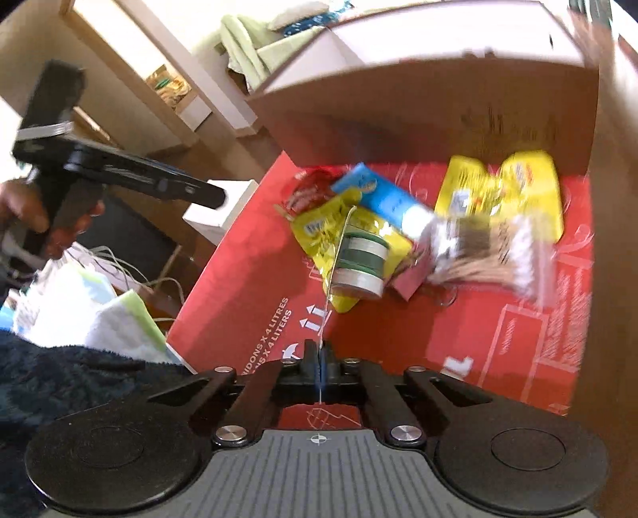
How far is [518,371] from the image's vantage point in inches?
5.99

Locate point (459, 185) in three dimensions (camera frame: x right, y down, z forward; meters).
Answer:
(0.121, -0.078, 0.226)

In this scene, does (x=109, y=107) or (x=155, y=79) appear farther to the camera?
(x=155, y=79)

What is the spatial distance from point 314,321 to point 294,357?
3.4 cm

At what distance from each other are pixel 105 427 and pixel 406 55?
521 millimetres

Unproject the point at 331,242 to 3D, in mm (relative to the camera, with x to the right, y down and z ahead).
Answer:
(11, -30, 259)

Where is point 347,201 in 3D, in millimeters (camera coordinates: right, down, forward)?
(25, -66, 256)

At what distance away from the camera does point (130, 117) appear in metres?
2.40

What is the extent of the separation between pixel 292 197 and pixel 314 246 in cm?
6.7

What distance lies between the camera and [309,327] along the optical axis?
0.813 feet

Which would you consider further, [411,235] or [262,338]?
[262,338]

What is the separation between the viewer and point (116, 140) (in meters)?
3.15

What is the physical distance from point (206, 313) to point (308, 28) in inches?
69.69

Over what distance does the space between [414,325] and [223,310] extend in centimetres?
20.1

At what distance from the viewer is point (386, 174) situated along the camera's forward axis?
28.8 centimetres

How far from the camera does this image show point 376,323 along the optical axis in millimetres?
219

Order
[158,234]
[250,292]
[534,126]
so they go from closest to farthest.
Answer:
[534,126], [250,292], [158,234]

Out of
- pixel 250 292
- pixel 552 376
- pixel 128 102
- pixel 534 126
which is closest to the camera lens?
pixel 552 376

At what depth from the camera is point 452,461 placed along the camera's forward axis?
0.05 metres

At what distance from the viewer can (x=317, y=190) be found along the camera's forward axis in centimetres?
30.2

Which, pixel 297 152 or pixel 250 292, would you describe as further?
pixel 297 152

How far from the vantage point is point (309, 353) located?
0.12m

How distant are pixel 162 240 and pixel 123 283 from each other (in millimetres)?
305
